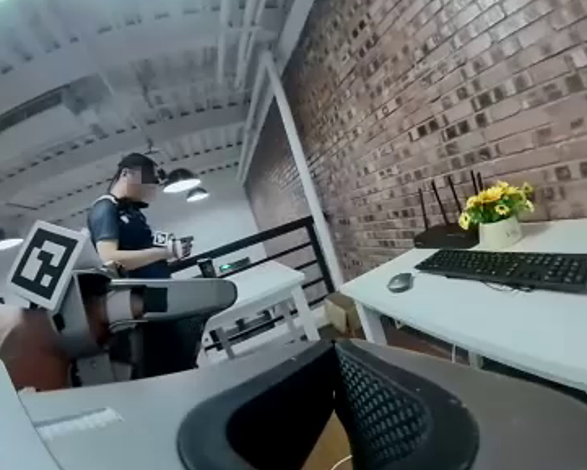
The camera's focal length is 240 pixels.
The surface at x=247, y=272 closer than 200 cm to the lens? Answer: Yep.
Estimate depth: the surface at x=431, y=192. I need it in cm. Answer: Roughly 99.6 cm.
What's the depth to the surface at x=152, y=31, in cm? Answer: It's 157.3 cm away.
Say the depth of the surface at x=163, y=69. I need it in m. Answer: Somewhere near 2.280 m.
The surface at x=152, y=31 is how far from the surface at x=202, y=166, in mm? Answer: roughly 3472 mm
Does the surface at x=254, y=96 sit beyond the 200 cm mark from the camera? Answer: Yep.
